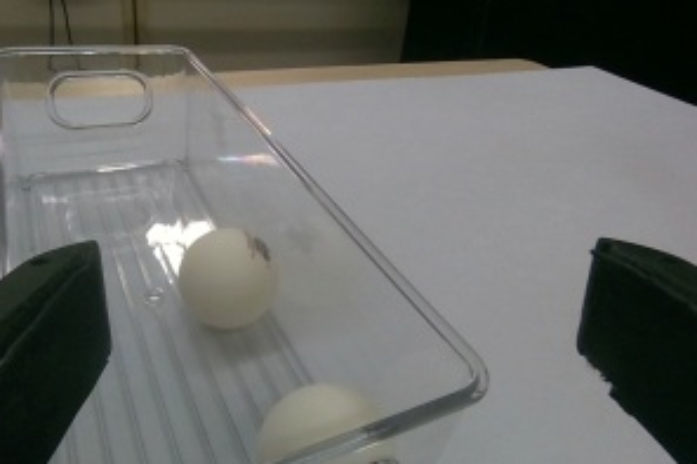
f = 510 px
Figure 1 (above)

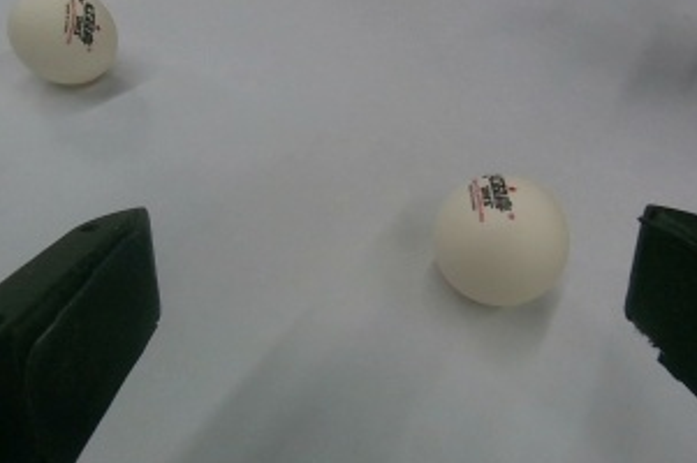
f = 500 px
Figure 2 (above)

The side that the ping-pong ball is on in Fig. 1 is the left.
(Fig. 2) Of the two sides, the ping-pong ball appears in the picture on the right.
